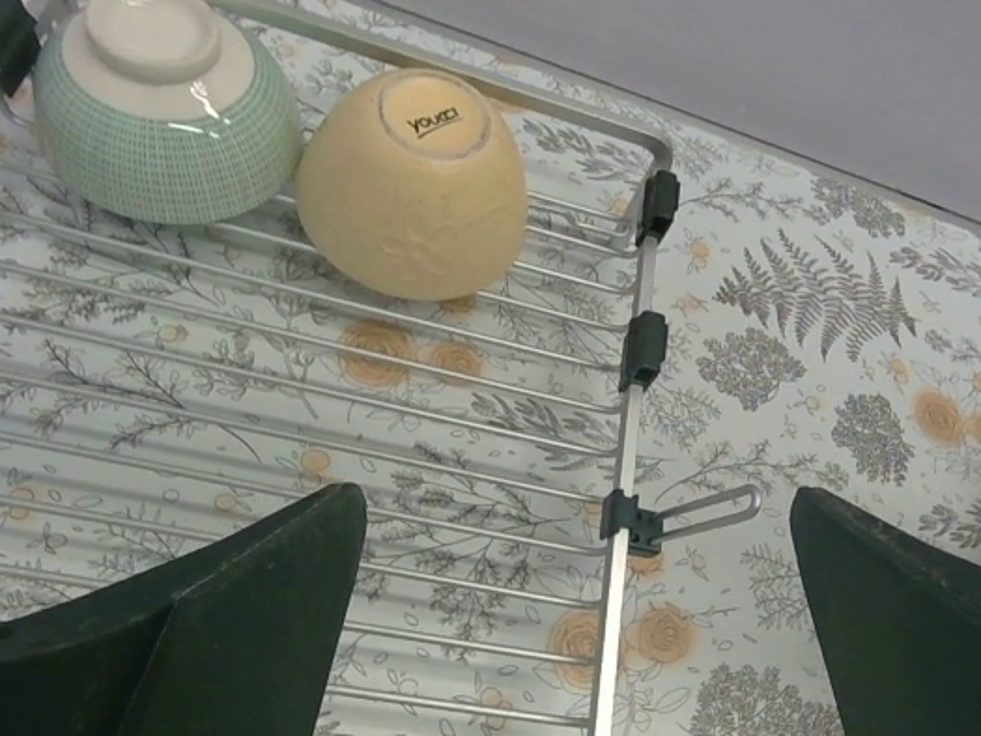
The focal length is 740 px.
the tan bowl at pixel (412,182) - width (mm)	102
camera range to the mint bowl at pixel (165,94) (mm)	295
the mint bowl at pixel (165,94) to the tan bowl at pixel (412,182) straight line (mm)	105
